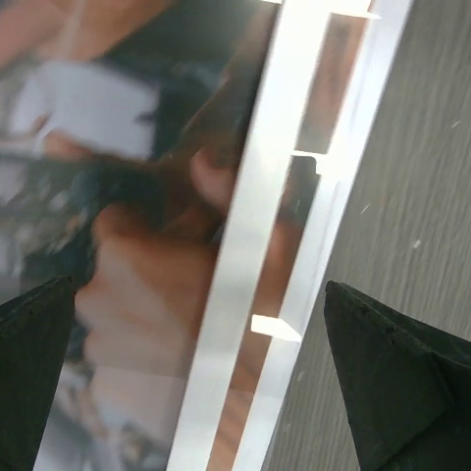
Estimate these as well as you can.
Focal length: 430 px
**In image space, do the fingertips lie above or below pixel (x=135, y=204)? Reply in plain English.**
In the picture, the fingertips are below pixel (x=135, y=204).

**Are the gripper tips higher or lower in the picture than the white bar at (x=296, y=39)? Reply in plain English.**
In the picture, the gripper tips appear lower than the white bar at (x=296, y=39).

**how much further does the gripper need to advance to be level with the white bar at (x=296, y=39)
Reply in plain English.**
4.4 in in the pointing direction.

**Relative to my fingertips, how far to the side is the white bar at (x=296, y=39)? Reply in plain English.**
Estimate: 1.7 in right.

